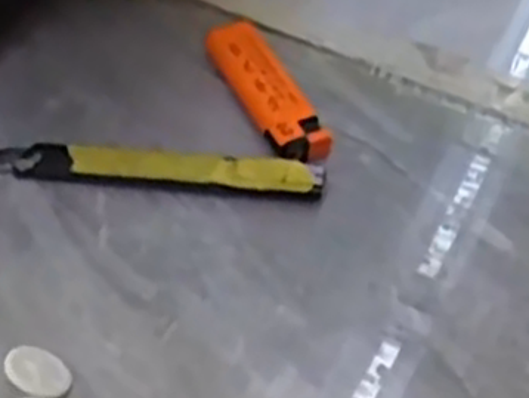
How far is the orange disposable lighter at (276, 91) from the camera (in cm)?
43.3
